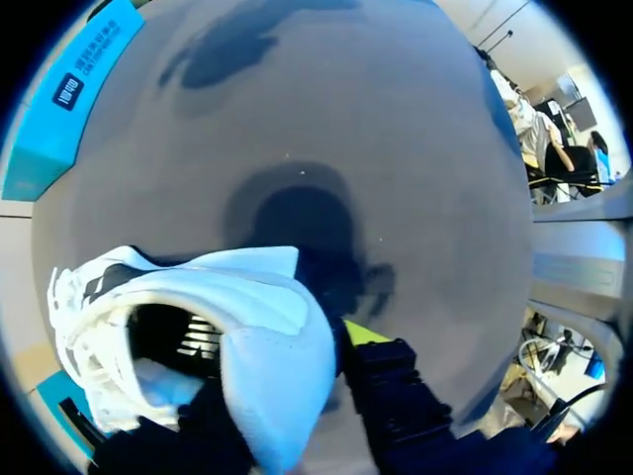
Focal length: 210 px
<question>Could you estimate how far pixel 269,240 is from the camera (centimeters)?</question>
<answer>In camera coordinates, pixel 269,240 has a depth of 14.7cm.</answer>
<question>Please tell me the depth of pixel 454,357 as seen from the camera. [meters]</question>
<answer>From the viewpoint of this photo, pixel 454,357 is 0.162m away.</answer>
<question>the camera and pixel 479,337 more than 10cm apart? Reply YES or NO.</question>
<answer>YES</answer>
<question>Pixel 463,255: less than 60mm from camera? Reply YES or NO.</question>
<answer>NO</answer>
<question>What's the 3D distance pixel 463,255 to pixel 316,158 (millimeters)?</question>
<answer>Straight-line distance, pixel 463,255 to pixel 316,158: 155mm.</answer>
